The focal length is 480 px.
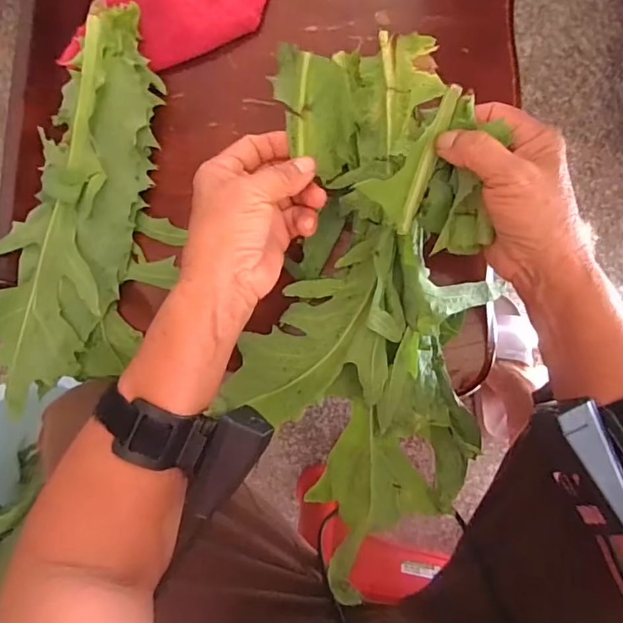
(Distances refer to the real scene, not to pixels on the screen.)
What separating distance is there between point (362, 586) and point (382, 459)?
0.686ft

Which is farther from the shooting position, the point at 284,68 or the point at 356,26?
the point at 356,26

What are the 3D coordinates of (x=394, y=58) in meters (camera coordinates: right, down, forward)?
(0.058, -0.176, 0.333)

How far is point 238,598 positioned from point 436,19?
47.3 centimetres

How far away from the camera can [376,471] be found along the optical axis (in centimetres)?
38.0

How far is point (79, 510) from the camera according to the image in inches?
10.95

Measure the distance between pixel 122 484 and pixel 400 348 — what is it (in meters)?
0.204

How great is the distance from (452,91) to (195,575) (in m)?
0.363

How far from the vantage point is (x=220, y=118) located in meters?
0.403

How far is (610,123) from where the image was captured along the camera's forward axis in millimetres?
772

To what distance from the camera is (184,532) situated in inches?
13.41

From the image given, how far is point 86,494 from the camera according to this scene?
0.279 metres

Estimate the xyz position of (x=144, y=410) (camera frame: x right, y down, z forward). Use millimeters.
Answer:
(-100, 59, 286)

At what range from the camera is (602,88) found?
2.559 feet

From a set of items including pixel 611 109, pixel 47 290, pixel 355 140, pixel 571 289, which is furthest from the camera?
pixel 611 109

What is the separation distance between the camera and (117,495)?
28.3 centimetres

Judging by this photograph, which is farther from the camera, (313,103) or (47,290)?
(47,290)

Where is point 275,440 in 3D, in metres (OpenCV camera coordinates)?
(-0.060, 0.216, 0.801)

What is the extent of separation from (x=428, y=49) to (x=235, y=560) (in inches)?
15.53

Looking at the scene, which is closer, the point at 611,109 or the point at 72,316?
the point at 72,316

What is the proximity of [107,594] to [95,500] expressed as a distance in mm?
53

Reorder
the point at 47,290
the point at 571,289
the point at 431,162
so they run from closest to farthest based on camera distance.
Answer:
the point at 571,289, the point at 431,162, the point at 47,290

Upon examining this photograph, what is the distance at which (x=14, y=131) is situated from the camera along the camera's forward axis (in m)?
0.452
